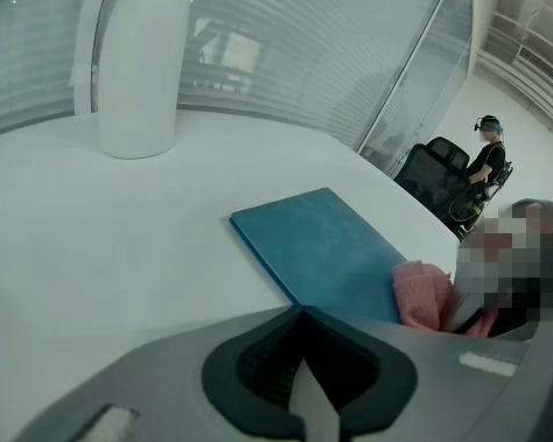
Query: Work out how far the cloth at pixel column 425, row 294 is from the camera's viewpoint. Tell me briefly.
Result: About 11.7 cm from the camera.
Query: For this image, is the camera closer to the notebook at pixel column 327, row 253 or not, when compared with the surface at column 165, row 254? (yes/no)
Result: no
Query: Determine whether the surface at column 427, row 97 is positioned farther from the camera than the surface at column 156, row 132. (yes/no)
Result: yes
